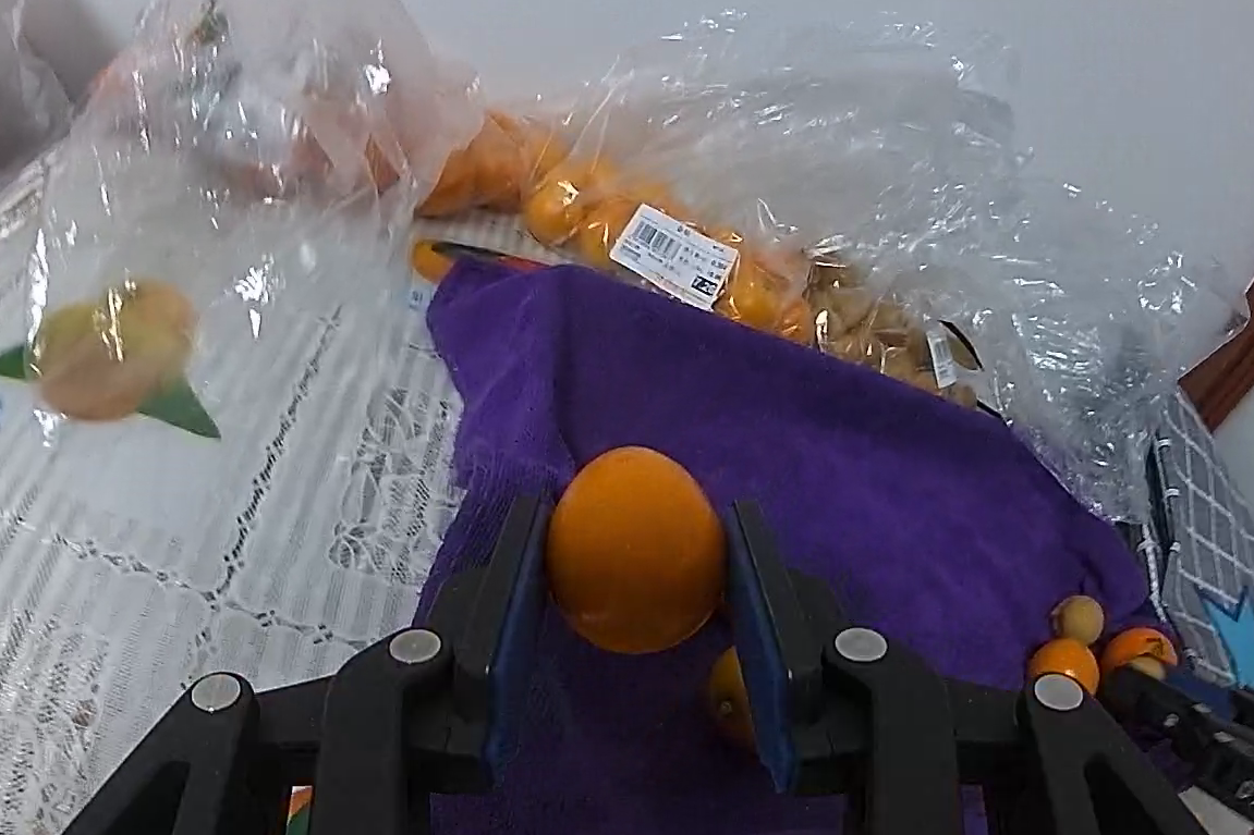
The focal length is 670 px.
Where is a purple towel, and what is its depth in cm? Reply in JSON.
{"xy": [623, 833], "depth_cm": 10.4}
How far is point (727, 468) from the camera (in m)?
0.254
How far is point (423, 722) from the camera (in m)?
0.069
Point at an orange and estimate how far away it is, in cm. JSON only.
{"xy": [635, 538], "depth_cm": 10.7}
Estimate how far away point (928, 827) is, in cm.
4.7
